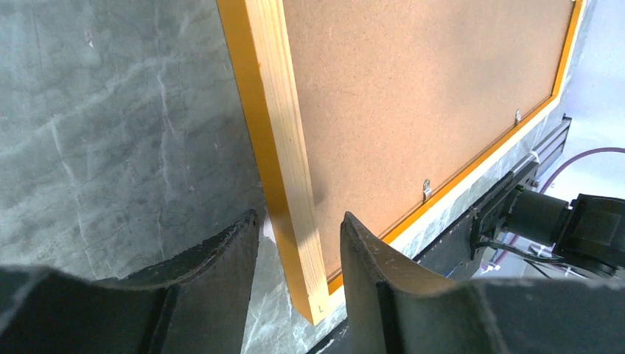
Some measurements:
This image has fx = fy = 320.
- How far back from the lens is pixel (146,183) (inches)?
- Approx. 4.5 inches.
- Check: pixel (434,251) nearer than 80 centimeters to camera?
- Yep.
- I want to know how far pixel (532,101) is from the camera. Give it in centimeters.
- Approx. 36.1 centimeters.
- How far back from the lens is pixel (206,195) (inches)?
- Approx. 5.2 inches.
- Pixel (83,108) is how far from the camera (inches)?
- Approx. 3.8 inches.
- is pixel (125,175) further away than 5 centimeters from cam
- Yep.
